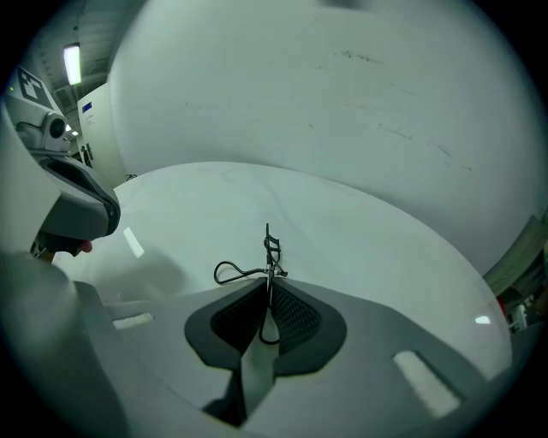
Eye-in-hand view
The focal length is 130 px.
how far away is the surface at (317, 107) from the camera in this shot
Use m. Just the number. 0.237
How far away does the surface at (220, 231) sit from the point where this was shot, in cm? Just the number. 16.4
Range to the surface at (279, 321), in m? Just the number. 0.092
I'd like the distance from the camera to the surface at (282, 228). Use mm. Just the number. 175
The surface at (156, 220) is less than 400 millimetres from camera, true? Yep.
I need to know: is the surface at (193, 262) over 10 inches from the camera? Nope.
